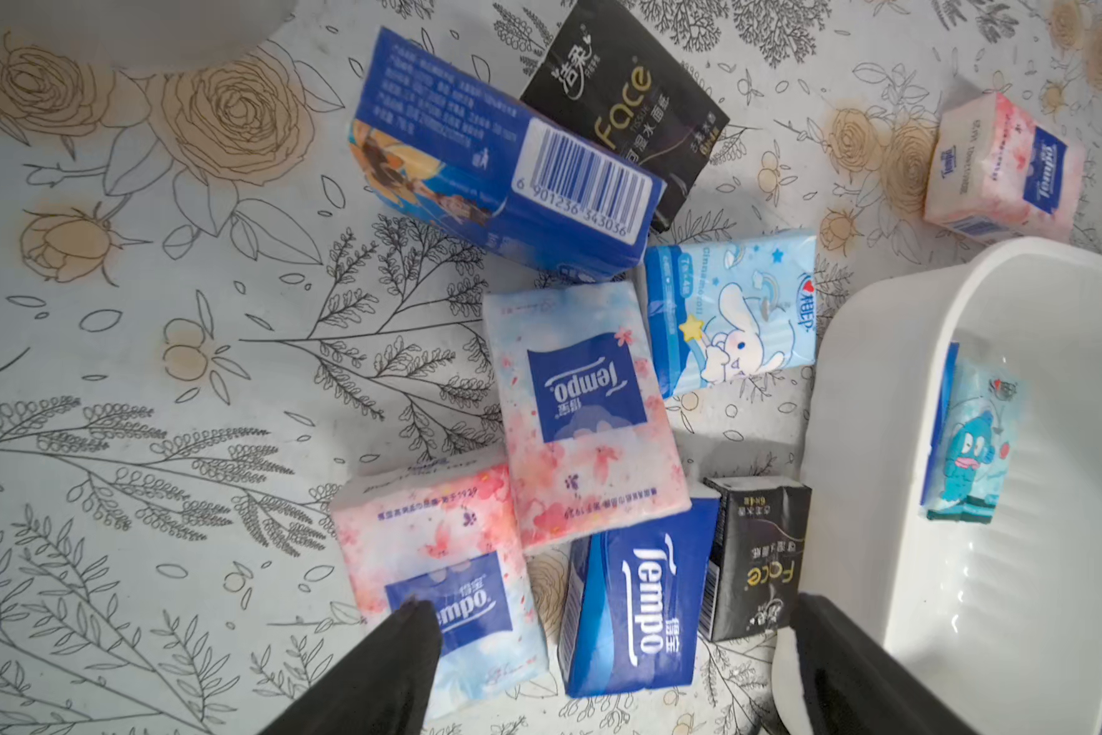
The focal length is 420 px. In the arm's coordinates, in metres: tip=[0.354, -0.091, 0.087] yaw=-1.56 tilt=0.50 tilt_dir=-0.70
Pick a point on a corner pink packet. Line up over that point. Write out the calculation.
Corner pink packet: pixel (441, 565)
Spot straight below the gripper: (540, 494)
Offset right in the picture ~ -0.036 m
Offset up in the picture ~ -0.006 m
Picture right, in the arm's axes = (cos(yaw), sin(yaw)) = (cos(-1.56), sin(-1.56)) = (0.011, -1.000)
Picture up, in the arm's axes = (-sin(yaw), cos(yaw)) = (1.000, 0.011)
Move = offset right * picture right + offset up * picture up = -0.036 * (0.011, -1.000) + (-0.006) * (1.000, 0.011) = (-0.006, 0.036) m
Goal = tip + move = (0.354, -0.091) + (-0.006, 0.036) = (0.348, -0.055) m
Distance to move = sqrt((-0.006)**2 + 0.036**2) = 0.036 m
Lined up to begin with (within 0.02 m)? 0.036 >= 0.02, so no
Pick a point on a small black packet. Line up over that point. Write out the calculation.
Small black packet: pixel (760, 558)
Spot straight below the gripper: (540, 494)
Offset right in the picture ~ 0.087 m
Offset up in the picture ~ -0.028 m
Picture right, in the arm's axes = (cos(yaw), sin(yaw)) = (cos(-1.56), sin(-1.56)) = (0.011, -1.000)
Picture up, in the arm's axes = (-sin(yaw), cos(yaw)) = (1.000, 0.011)
Move = offset right * picture right + offset up * picture up = 0.087 * (0.011, -1.000) + (-0.028) * (1.000, 0.011) = (-0.027, -0.087) m
Goal = tip + move = (0.354, -0.091) + (-0.027, -0.087) = (0.327, -0.178) m
Distance to move = sqrt((-0.027)**2 + (-0.087)**2) = 0.091 m
Lined up to begin with (within 0.02 m)? 0.091 >= 0.02, so no
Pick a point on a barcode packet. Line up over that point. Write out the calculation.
Barcode packet: pixel (507, 168)
Spot straight below the gripper: (540, 494)
Offset right in the picture ~ -0.016 m
Offset up in the picture ~ 0.097 m
Picture right, in the arm's axes = (cos(yaw), sin(yaw)) = (cos(-1.56), sin(-1.56)) = (0.011, -1.000)
Picture up, in the arm's axes = (-sin(yaw), cos(yaw)) = (1.000, 0.011)
Move = offset right * picture right + offset up * picture up = -0.016 * (0.011, -1.000) + 0.097 * (1.000, 0.011) = (0.097, 0.017) m
Goal = tip + move = (0.354, -0.091) + (0.097, 0.017) = (0.451, -0.074) m
Distance to move = sqrt(0.097**2 + 0.017**2) = 0.098 m
Lined up to begin with (within 0.02 m)? 0.098 >= 0.02, so no
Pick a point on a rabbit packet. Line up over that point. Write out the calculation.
Rabbit packet: pixel (733, 312)
Spot straight below the gripper: (540, 494)
Offset right in the picture ~ 0.066 m
Offset up in the picture ~ 0.066 m
Picture right, in the arm's axes = (cos(yaw), sin(yaw)) = (cos(-1.56), sin(-1.56)) = (0.011, -1.000)
Picture up, in the arm's axes = (-sin(yaw), cos(yaw)) = (1.000, 0.011)
Move = offset right * picture right + offset up * picture up = 0.066 * (0.011, -1.000) + 0.066 * (1.000, 0.011) = (0.067, -0.065) m
Goal = tip + move = (0.354, -0.091) + (0.067, -0.065) = (0.421, -0.156) m
Distance to move = sqrt(0.067**2 + (-0.065)**2) = 0.093 m
Lined up to begin with (within 0.02 m)? 0.093 >= 0.02, so no
